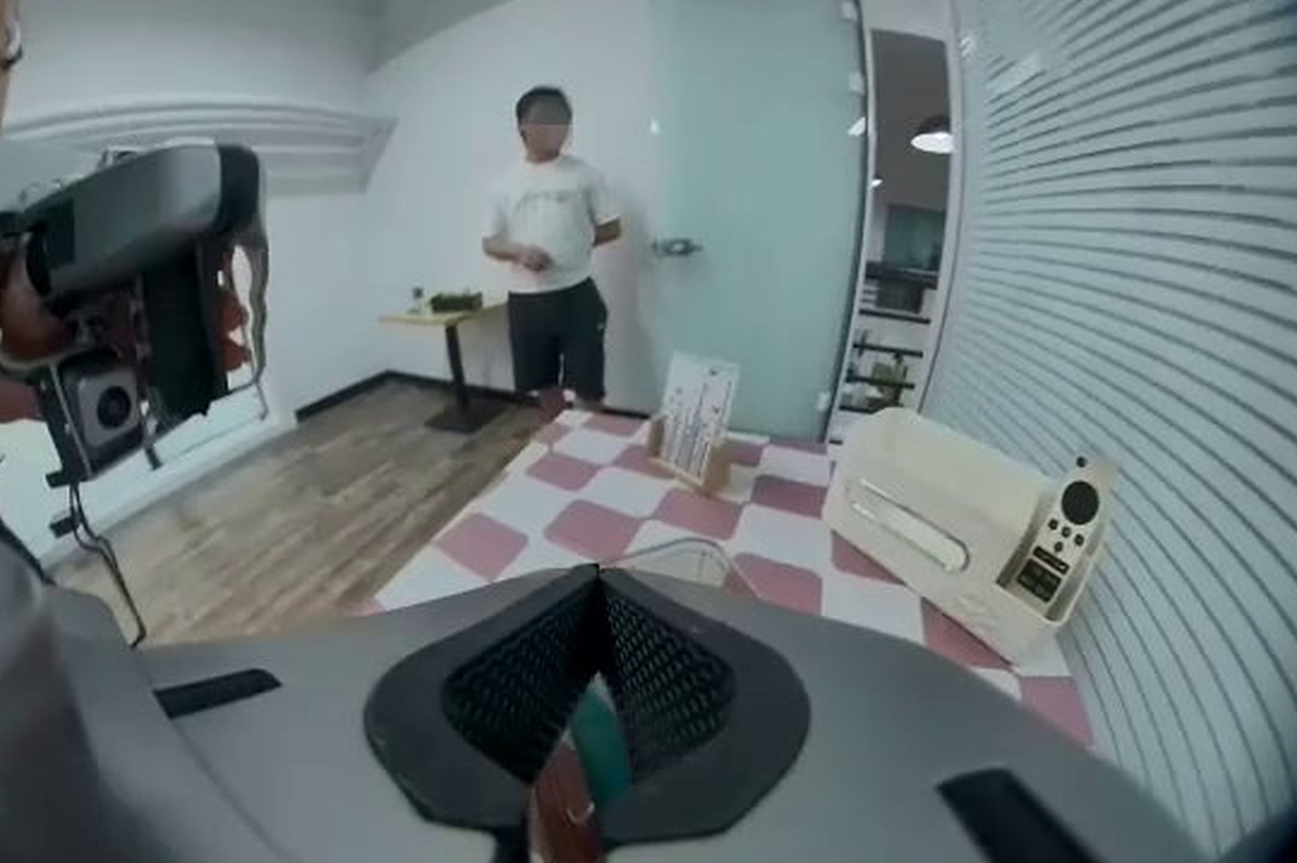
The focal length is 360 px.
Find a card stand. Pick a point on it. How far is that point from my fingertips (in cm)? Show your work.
Where the fingertips would meet: at (578, 555), depth ≈ 10.7 cm
Card stand: at (691, 413), depth ≈ 41.7 cm
Forward = object depth − fingertip depth = 41.7 − 10.7 = 31.0 cm
Right of the fingertips ≈ 11.4 cm
Down from the fingertips ≈ -2.0 cm
Total distance = √(forward² + right² + down²) = √(31.0² + 11.4² + (-2.0)²) = 33.1 cm
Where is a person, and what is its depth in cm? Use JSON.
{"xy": [547, 228], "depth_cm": 130.4}
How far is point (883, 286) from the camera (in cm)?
163.2
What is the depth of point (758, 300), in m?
1.58
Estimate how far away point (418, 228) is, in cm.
221.4
